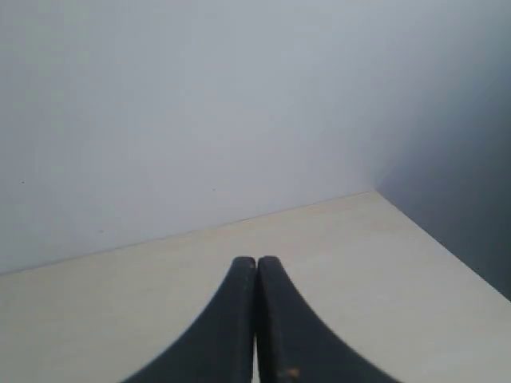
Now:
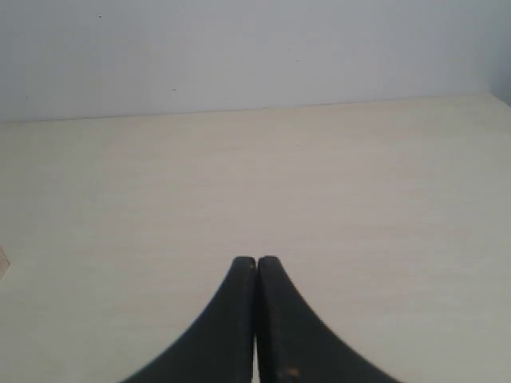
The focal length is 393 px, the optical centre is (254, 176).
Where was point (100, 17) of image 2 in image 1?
[36, 191]
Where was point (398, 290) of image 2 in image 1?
out of view
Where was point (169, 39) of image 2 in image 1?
[105, 197]
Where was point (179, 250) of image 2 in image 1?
out of view
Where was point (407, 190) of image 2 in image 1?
[331, 312]
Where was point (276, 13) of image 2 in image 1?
[198, 163]
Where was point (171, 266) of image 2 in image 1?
out of view
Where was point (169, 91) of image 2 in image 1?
[109, 238]
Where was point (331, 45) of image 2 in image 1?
[249, 179]
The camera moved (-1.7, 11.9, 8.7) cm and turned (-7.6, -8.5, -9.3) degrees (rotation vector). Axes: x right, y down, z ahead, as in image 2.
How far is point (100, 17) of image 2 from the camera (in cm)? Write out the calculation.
Match in image 1: (36, 191)
Lens distortion: small
With the camera's turn undone = (36, 191) rotated by (7.6, 8.5, 9.3) degrees = (110, 111)
Shift in y = 111 - 17 = 94 px
Pixels from centre = 111 - 176 = -65 px
Depth = (focal length * move down - pixels from centre * move ahead) / shift = (393 * 11.9 - (-65) * 8.7) / 94 = (4676.7 - (-565.5)) / 94 = 5242.2 / 94 = 55.8 cm
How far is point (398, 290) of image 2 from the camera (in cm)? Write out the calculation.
Match in image 1: out of view, so can't triangulate
Depth by eye ~ 33.8 cm
